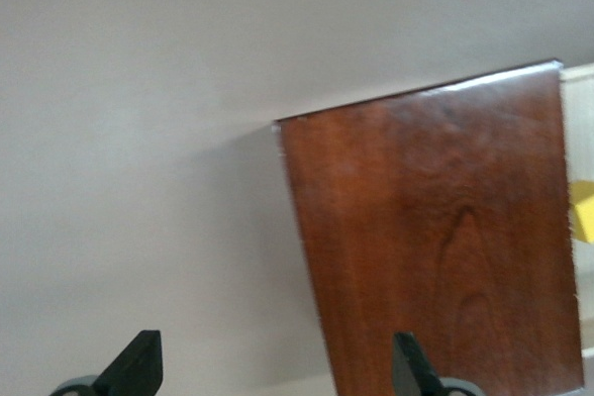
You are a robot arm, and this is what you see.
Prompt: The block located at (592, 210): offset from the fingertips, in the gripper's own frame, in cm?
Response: 33.3 to the right, 3.2 up and 27.1 forward

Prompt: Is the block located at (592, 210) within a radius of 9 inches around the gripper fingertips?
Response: No.

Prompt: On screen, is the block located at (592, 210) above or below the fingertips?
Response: Above.

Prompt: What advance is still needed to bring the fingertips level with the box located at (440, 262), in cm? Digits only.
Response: 21.2

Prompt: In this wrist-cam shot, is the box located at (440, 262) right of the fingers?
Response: Yes.

